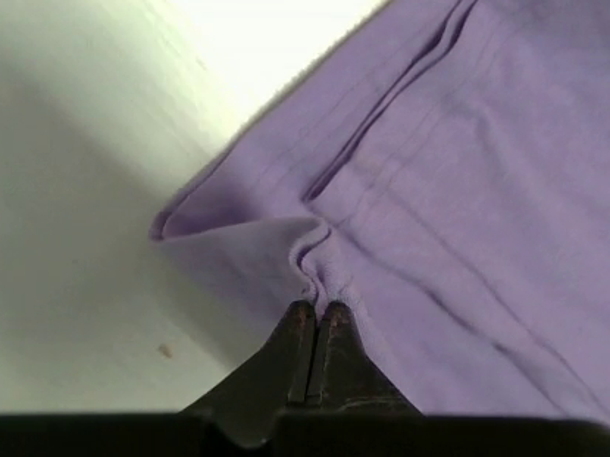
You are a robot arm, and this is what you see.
<question>Can you tell how far the surface at (x=146, y=118) is from the camera in centimeters?</question>
<answer>18.8</answer>
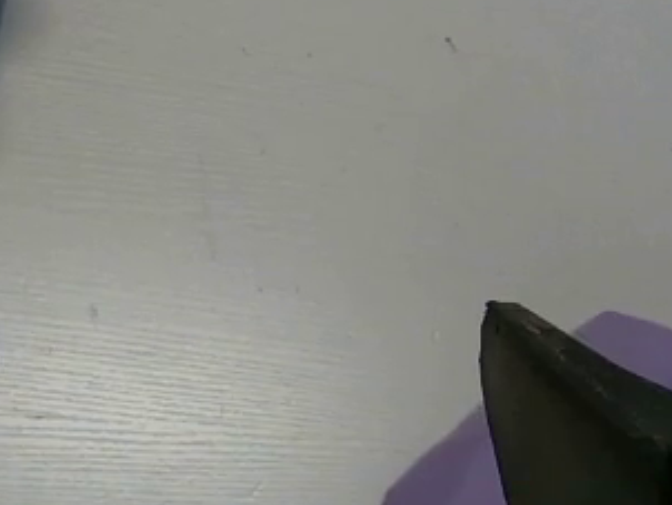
<question>Can you tell how far the surface at (x=561, y=105) is from the camera in centimeters?</question>
<answer>52.3</answer>
